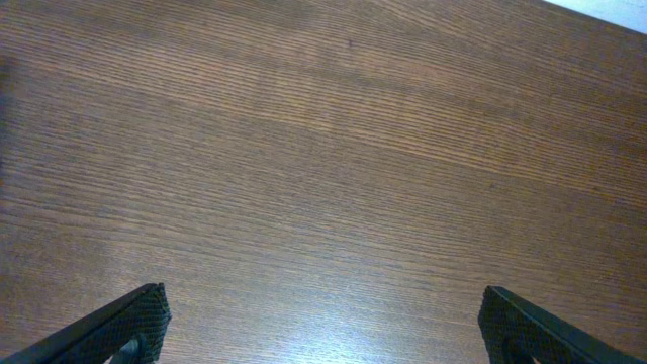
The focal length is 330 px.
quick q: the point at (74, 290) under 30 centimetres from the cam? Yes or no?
yes
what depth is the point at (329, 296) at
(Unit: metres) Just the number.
0.253
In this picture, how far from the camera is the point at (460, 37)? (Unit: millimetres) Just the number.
269
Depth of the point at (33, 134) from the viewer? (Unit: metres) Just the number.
0.218
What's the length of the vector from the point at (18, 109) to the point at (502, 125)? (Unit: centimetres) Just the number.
36.1
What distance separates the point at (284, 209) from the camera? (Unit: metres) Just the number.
0.246
